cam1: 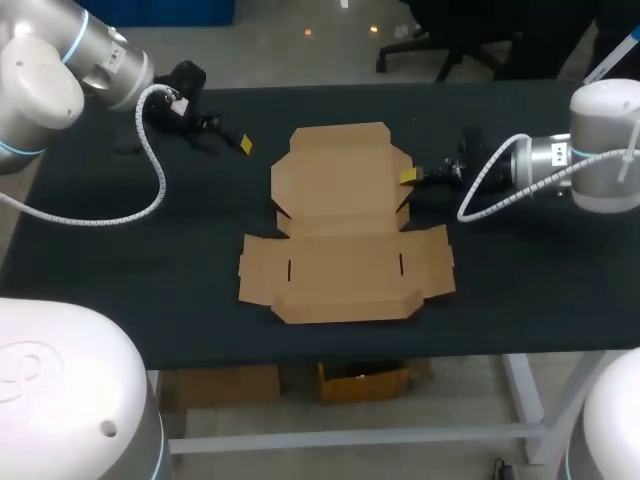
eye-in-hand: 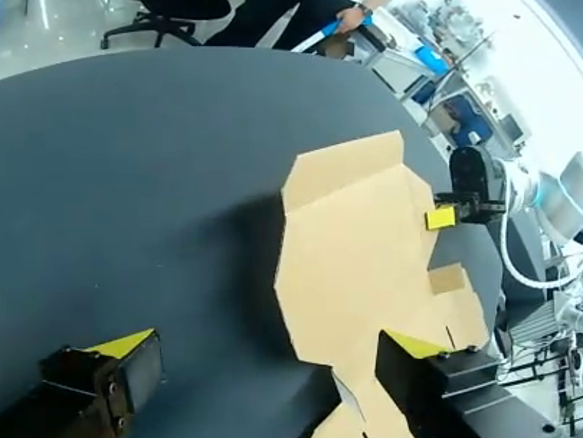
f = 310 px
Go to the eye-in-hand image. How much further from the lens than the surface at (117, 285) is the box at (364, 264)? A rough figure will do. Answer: Approximately 8 centimeters
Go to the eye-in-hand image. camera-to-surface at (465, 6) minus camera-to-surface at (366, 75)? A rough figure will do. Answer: Approximately 228 centimeters
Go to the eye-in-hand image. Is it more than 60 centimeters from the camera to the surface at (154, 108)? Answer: No
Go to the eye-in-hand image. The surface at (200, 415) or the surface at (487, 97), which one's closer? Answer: The surface at (200, 415)
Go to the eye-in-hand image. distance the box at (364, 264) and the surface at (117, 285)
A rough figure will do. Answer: Approximately 22 centimeters
